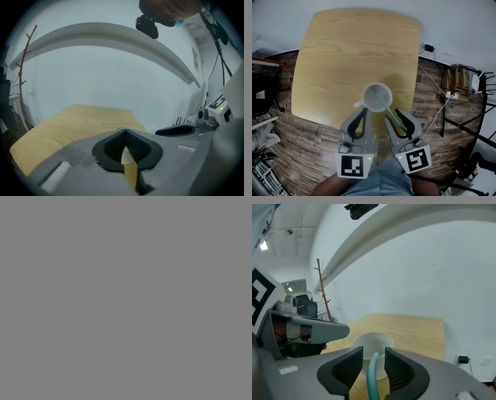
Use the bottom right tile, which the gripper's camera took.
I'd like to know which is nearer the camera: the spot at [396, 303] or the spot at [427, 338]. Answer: The spot at [427, 338] is closer to the camera.
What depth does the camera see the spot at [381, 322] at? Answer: The spot at [381, 322] sits about 49 cm away.
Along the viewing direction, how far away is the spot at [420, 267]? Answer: The depth is 40 cm.
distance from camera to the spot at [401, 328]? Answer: Roughly 37 cm.
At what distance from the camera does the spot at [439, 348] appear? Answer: About 18 cm.
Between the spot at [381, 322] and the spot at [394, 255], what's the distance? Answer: Roughly 47 cm.
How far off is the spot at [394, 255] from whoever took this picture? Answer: It's roughly 50 cm from the lens.
